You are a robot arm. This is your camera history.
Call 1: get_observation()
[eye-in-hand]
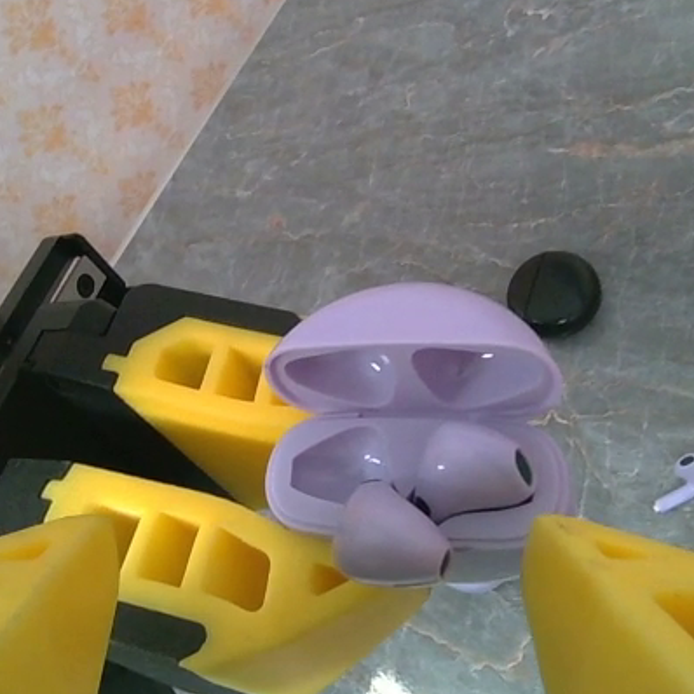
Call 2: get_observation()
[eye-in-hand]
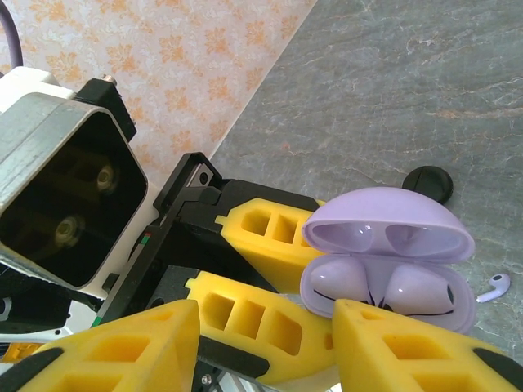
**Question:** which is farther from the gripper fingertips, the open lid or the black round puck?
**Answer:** black round puck

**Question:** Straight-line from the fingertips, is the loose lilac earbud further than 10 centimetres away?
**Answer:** yes

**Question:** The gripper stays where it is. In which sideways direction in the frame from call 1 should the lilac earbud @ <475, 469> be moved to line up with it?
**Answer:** left

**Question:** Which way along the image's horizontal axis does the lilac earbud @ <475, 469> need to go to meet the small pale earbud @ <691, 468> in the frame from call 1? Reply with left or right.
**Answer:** right

